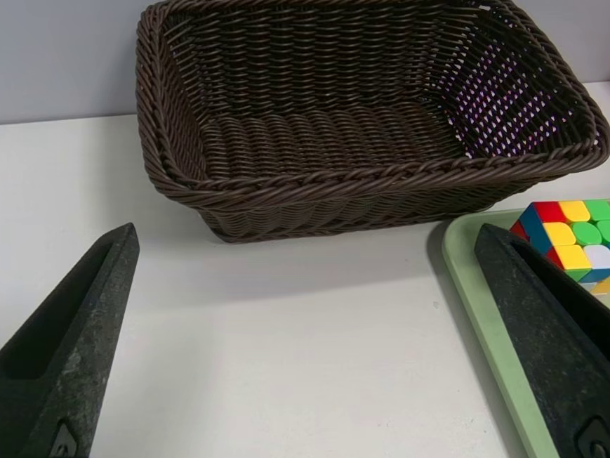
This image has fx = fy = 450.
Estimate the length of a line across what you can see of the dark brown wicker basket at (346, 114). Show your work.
Actual span ≈ 29.8 cm
Opposite edges: (139, 120), (605, 120)
Apparent span = 605 - 139 = 466 px
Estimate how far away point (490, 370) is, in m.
0.301
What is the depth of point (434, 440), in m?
0.276
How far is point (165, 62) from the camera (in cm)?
33.0
